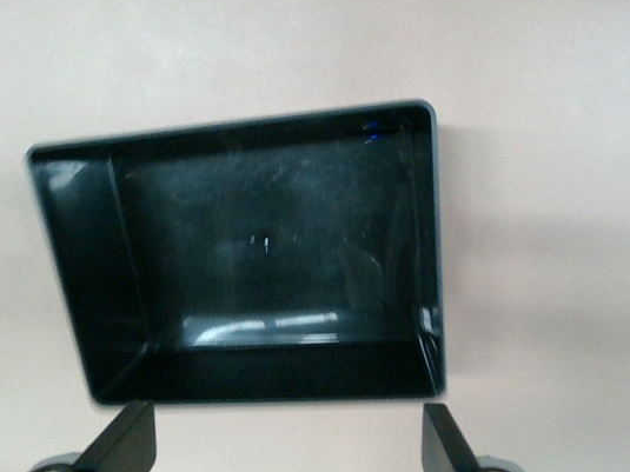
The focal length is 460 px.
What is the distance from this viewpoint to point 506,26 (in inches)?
15.47

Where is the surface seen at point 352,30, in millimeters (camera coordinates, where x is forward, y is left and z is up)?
(410, -34, 184)

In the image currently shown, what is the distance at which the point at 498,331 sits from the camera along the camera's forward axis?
1.486 ft

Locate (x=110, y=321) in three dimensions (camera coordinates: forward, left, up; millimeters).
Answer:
(430, 194, -81)

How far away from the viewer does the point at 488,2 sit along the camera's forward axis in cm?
39.1

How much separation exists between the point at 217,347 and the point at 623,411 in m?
0.426

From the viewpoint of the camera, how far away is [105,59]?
445 millimetres

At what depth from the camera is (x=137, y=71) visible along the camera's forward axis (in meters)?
0.443

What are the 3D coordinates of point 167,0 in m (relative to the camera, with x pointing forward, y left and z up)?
(0.425, 0.135, 0.217)

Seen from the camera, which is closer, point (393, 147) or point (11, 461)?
point (393, 147)

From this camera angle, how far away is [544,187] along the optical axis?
16.44 inches

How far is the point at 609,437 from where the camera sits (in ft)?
1.516

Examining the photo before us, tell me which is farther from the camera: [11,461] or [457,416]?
[11,461]

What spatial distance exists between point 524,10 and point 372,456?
0.470 m

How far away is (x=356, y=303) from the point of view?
453 millimetres

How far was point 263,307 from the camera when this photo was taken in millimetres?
466

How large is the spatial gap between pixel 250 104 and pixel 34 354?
0.385 m

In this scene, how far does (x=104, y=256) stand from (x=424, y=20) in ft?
1.189

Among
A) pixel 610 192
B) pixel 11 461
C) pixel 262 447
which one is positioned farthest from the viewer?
pixel 11 461

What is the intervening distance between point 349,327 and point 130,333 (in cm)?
21.9

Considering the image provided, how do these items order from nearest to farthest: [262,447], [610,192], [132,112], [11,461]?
[610,192]
[132,112]
[262,447]
[11,461]

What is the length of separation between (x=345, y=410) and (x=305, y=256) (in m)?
0.183

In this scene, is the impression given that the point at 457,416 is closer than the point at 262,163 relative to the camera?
No
